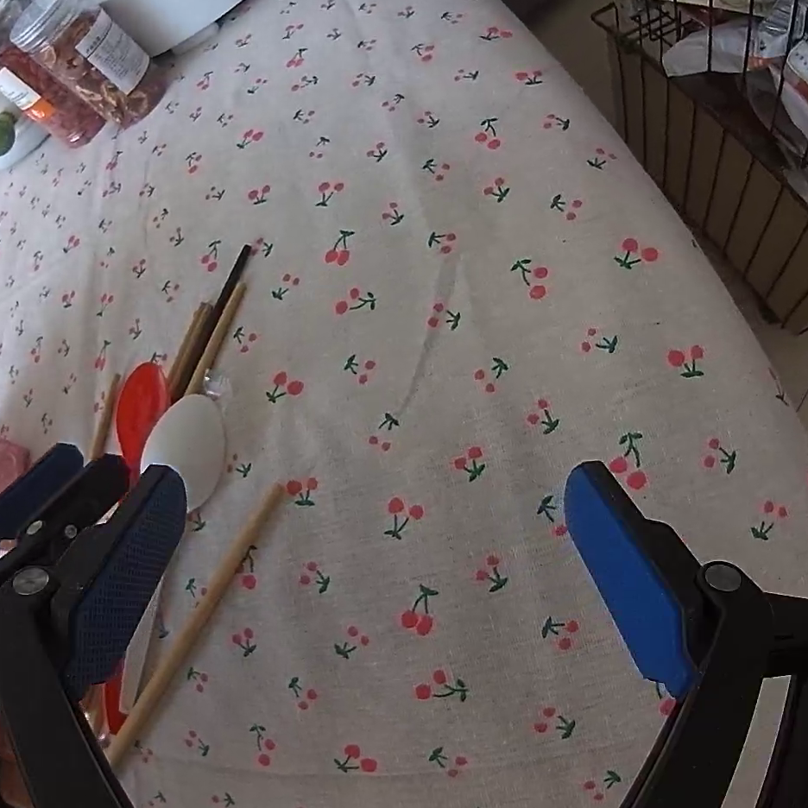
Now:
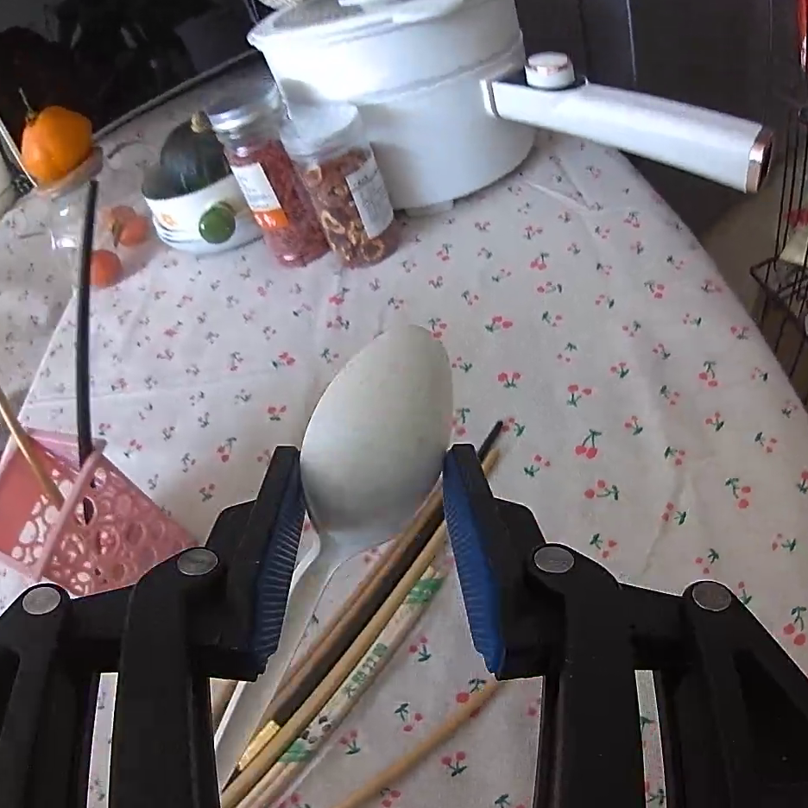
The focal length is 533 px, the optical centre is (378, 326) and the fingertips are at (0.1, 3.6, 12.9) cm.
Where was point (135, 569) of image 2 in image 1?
out of view
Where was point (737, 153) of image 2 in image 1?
out of view
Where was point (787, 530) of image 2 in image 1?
[604, 323]
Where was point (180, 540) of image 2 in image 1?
[10, 454]
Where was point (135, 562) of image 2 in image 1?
out of view
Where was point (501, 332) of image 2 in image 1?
[252, 146]
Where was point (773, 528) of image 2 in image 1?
[582, 322]
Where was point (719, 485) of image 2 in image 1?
[503, 271]
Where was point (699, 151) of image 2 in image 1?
out of view
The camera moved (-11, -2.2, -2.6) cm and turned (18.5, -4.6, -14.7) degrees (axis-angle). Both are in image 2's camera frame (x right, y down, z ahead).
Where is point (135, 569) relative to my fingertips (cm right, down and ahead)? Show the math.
In image 1: out of view, so can't triangulate
Depth ≈ 23.3 cm
Right of the camera ≈ -12.5 cm
Down from the camera ≈ 12.5 cm
From the fingertips = (right, down, depth) - fingertips = (-12.5, 12.5, 23.3) - (0.1, 3.6, 12.9) = (-12.6, 8.9, 10.4) cm
Between the fingers? no
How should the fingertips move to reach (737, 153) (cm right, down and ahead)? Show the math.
In image 1: out of view, so can't triangulate
Depth ≈ 24.2 cm
Right of the camera ≈ 20.5 cm
Down from the camera ≈ -9.9 cm
From the fingertips = (right, down, depth) - fingertips = (20.5, -9.9, 24.2) - (0.1, 3.6, 12.9) = (20.4, -13.5, 11.3) cm
Between the fingers? no
